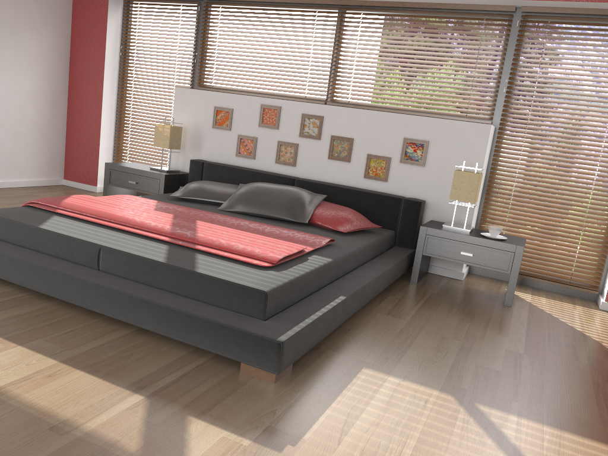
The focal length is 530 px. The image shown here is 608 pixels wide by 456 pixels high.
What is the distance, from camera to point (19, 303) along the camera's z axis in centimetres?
250

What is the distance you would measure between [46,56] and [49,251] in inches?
140

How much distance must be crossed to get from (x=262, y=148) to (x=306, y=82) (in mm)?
746

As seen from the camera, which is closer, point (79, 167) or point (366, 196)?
point (366, 196)

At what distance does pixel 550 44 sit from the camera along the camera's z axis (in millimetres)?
3972

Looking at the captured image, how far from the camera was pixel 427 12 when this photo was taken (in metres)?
4.25

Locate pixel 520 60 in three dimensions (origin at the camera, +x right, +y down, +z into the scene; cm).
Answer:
(165, -128, 401)

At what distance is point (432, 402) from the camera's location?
2099 mm

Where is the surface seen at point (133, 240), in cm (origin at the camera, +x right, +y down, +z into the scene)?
(-88, 6, 272)

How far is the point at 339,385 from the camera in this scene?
2134 mm

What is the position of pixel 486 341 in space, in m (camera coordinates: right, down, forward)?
(0.99, 0.62, 2.85)

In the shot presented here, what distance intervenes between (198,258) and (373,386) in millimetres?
1020

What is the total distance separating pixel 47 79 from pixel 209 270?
4.17 meters

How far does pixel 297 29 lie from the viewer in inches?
189

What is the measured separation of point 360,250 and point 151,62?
3.41m

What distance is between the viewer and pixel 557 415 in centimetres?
213

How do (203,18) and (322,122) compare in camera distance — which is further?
(203,18)

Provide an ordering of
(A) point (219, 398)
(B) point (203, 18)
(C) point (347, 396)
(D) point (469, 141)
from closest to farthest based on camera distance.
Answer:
(A) point (219, 398), (C) point (347, 396), (D) point (469, 141), (B) point (203, 18)

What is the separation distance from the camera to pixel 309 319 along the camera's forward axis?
2.29 metres

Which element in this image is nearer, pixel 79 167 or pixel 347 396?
pixel 347 396

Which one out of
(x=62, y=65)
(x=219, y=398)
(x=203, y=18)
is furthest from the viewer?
(x=62, y=65)

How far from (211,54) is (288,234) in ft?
9.08

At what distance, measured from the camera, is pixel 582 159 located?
3911 millimetres
